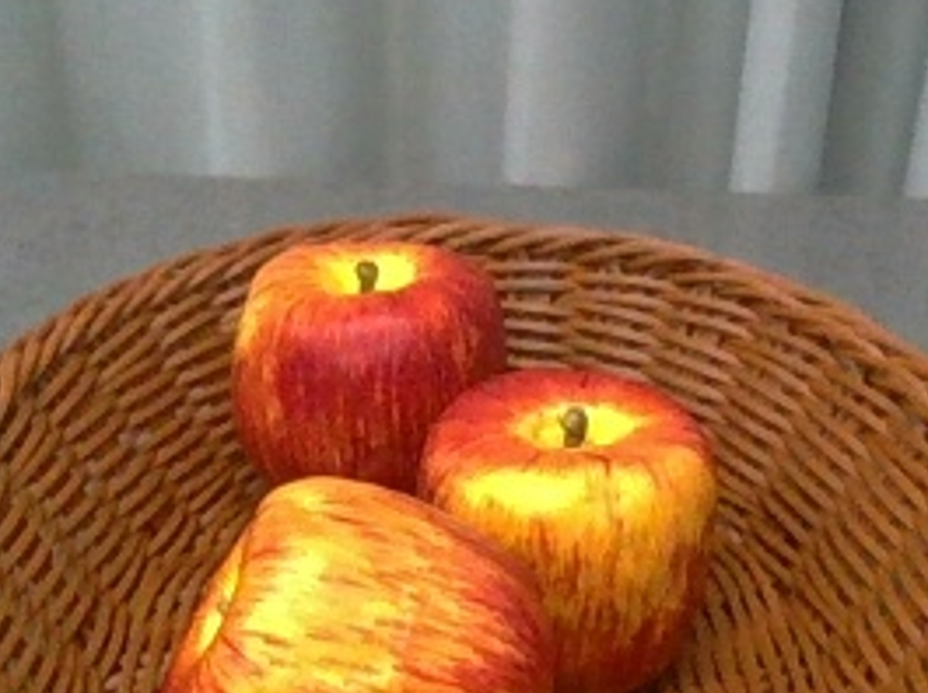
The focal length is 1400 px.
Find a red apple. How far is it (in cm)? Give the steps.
Position in the image: (358, 337)
Edge pixels: (234, 352), (496, 372)
Span in pixels = sqrt((496 - 234)^2 + (372 - 352)^2) = 263 px
Real span: about 6.4 cm
Distance = focal length * real span / span in pixels = 1400 * 6.4 / 263 = 34.1 cm
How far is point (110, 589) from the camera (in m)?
0.34
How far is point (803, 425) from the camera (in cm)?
35.7
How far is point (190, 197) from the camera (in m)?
0.62
